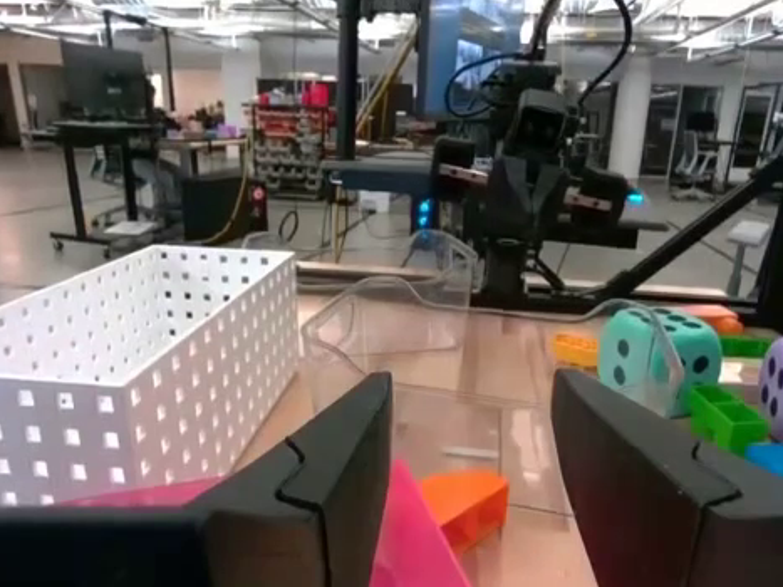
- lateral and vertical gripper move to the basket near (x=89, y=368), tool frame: left 0.29 m, down 0.15 m
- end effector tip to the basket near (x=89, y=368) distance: 0.44 m
